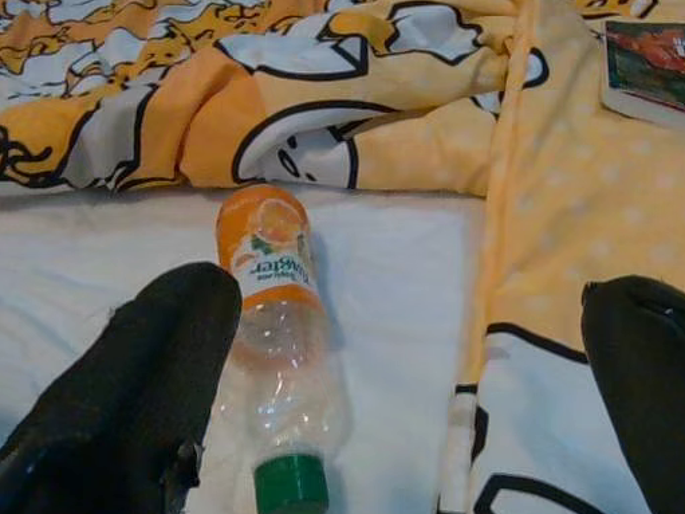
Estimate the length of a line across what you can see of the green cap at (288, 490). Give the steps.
Actual size ≈ 2.8 cm
Opposite edges: (256, 496), (326, 484)
Size in pixels = √((326 - 256)² + (496 - 484)²) = 71 px
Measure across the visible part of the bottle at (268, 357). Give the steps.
Actual size ≈ 4.7 cm
Opposite edges: (235, 364), (327, 345)
Size in pixels = √((327 - 235)² + (364 - 345)²) = 94 px
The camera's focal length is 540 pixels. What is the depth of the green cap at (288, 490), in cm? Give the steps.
Distance from the camera = focal length · actual size / size in pixels = 540 · 2.8 / 71 = 21.3 cm
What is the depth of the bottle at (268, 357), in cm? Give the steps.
Distance from the camera = focal length · actual size / size in pixels = 540 · 4.7 / 94 = 27.0 cm
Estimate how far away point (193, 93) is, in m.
0.358
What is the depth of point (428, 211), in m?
0.352
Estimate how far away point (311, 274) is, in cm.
28.9
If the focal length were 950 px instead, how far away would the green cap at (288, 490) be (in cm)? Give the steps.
Distance from the camera = focal length · actual size / size in pixels = 950 · 2.8 / 71 = 37.5 cm
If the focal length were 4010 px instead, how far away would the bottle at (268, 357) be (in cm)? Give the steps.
Distance from the camera = focal length · actual size / size in pixels = 4010 · 4.7 / 94 = 200.5 cm
